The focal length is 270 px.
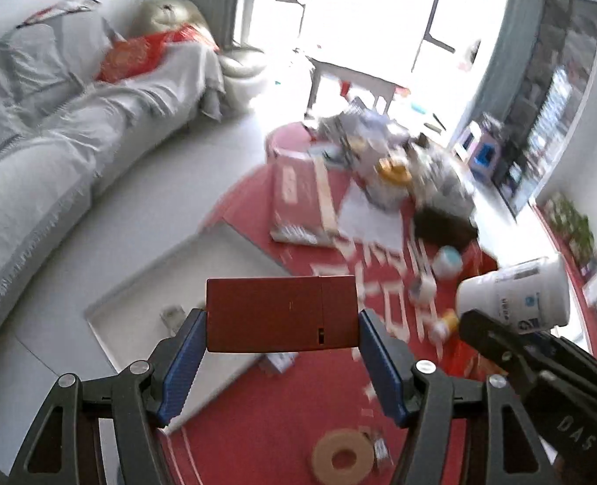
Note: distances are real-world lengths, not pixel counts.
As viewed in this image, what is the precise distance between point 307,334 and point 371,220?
1.648 ft

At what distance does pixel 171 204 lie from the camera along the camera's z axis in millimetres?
1108

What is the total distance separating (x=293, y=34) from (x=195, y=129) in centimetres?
264.0

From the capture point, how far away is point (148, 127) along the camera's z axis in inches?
38.31

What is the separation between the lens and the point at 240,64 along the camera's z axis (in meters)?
1.47

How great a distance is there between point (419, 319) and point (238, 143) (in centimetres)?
149.1

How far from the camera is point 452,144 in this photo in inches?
90.18

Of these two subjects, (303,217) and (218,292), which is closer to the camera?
(218,292)

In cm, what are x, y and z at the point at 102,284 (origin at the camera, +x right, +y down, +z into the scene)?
(-70.0, 15.1, 77.1)

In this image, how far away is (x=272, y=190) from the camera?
58.5 centimetres

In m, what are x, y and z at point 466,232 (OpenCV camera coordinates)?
(0.377, -0.024, 0.517)

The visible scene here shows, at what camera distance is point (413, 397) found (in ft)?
0.21

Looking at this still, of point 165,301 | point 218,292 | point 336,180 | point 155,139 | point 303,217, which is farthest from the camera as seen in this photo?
point 155,139

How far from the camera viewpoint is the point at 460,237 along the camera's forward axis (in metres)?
0.53

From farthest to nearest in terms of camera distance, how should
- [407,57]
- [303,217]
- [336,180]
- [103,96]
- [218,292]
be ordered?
[407,57] → [103,96] → [336,180] → [303,217] → [218,292]

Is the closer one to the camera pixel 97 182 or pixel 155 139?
pixel 97 182

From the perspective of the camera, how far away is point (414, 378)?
0.231 feet

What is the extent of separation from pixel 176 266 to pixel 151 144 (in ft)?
3.26

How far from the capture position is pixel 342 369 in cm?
34.8

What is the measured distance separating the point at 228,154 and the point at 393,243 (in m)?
1.23

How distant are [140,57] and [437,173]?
1433 millimetres

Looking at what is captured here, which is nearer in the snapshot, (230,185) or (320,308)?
(320,308)

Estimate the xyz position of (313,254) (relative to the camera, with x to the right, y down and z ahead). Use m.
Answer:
(0.027, 0.022, 0.482)
